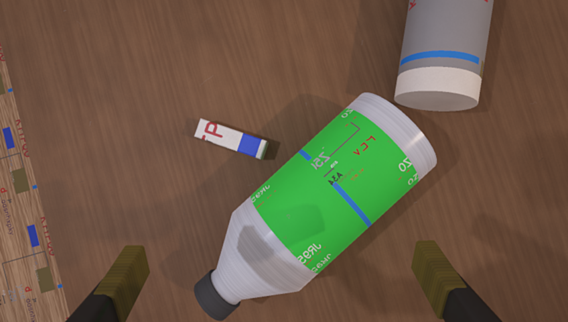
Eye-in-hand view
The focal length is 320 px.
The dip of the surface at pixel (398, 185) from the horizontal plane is 41 degrees.
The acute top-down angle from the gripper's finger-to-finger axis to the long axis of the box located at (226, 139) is 20 degrees.
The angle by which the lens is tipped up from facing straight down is 3 degrees.
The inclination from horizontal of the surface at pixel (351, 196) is 11 degrees.
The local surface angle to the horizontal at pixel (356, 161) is 11 degrees.
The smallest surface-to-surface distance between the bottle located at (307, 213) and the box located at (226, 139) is 18 millimeters.
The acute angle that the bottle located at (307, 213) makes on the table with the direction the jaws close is 42 degrees.
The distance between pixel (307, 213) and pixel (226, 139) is 89 millimeters.
